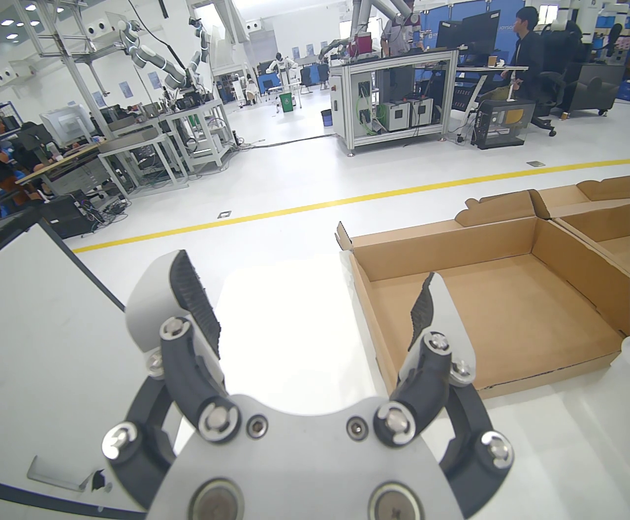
Q: Tell me which of the surface at (91, 171) and the surface at (133, 240) is more distant from the lens. Format: JSON
A: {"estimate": "surface at (91, 171)"}
Q: camera to the surface at (501, 417) longer than camera to the surface at (261, 215)? Format: JSON
A: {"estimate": false}
Q: Camera distance of the surface at (153, 113)? Give it in m. Format: JSON
A: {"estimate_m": 3.25}
Q: Who is nearer to the camera, the surface at (336, 277) or the surface at (283, 14)? Format: JSON
A: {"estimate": "surface at (336, 277)"}
Q: Let me check the distance from the surface at (501, 417) to the surface at (133, 240). Give it in m. Format: JSON
A: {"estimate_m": 2.73}
